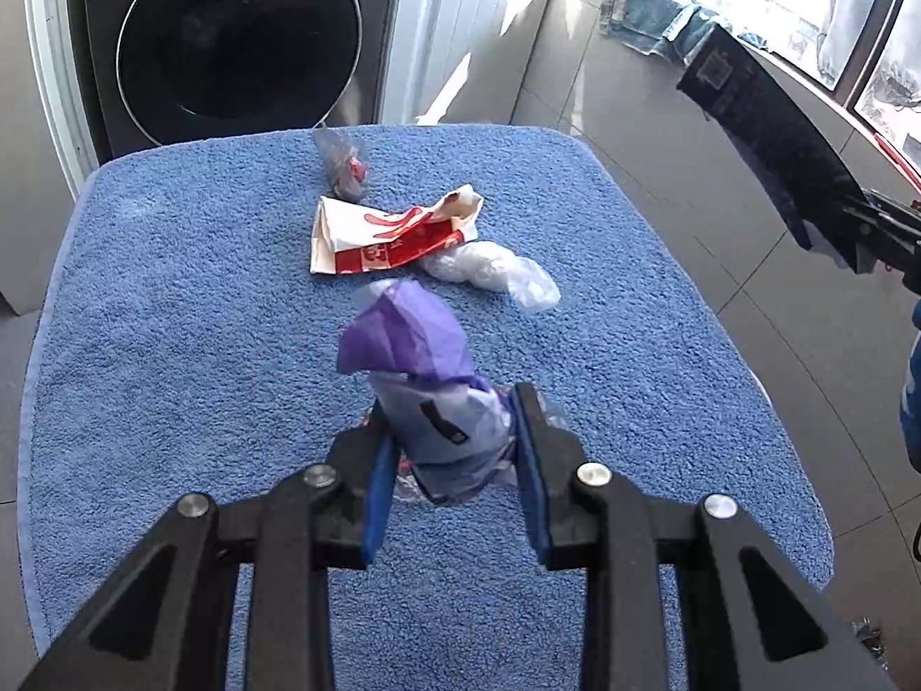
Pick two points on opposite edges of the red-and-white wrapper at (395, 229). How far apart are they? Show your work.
Real size ≈ 12.5 cm
Opposite edges: (312, 237), (475, 223)
Size in the image = √((475 - 312)² + (237 - 223)²) = 164 px
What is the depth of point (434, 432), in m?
0.092
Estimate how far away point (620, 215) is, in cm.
43.5
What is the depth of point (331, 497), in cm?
7.4
